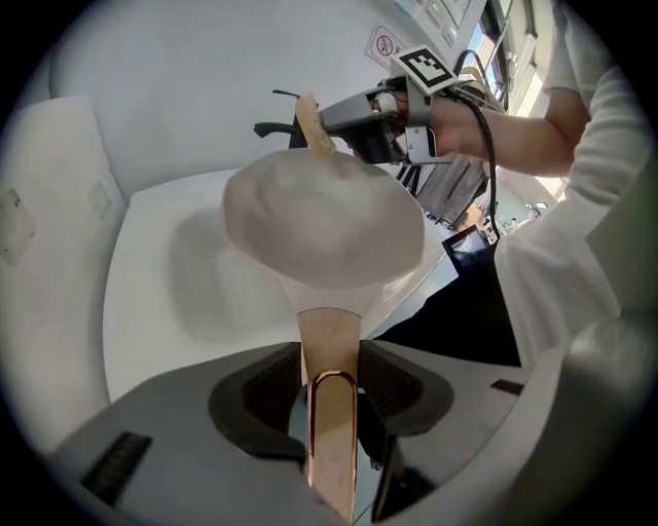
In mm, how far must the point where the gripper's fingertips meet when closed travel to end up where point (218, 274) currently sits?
164

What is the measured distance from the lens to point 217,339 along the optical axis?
0.13 meters

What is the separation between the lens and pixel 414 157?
160 millimetres

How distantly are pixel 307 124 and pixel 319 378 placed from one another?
261mm

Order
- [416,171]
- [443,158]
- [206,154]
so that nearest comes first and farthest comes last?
[443,158]
[206,154]
[416,171]

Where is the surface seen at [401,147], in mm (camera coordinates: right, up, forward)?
(91, 149, 158)

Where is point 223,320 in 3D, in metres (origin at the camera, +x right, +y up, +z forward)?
(-0.115, -0.060, 0.145)

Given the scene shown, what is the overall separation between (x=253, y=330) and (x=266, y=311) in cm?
2.5

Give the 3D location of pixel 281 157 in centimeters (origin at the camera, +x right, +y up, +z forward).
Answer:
(-9.7, 21.9, 27.0)

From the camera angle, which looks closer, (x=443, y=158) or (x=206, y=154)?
(x=443, y=158)

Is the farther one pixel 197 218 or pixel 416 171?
pixel 416 171

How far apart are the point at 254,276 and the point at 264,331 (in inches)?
2.74

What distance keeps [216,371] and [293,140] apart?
0.38 metres

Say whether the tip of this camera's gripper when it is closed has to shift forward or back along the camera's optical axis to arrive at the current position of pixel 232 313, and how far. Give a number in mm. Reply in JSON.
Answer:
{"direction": "forward", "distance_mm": 42}

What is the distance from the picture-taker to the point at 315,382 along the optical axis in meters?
0.08

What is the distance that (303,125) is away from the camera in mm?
160

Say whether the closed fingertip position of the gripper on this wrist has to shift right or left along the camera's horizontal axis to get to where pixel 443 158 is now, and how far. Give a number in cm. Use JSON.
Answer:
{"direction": "right", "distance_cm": 14.4}

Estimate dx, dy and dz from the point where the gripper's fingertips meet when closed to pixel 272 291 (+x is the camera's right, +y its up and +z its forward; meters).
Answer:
(-0.077, 0.021, 0.072)

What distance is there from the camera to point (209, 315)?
14.2cm

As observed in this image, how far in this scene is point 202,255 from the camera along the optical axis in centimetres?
17.6

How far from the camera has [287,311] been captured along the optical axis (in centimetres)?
17.3

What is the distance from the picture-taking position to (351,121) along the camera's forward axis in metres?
0.15

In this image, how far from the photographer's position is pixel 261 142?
0.29 m

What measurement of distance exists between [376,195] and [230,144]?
0.35 metres

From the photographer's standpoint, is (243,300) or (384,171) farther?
(384,171)

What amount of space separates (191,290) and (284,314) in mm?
118

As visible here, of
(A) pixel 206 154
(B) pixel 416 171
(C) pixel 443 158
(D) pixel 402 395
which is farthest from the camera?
(B) pixel 416 171
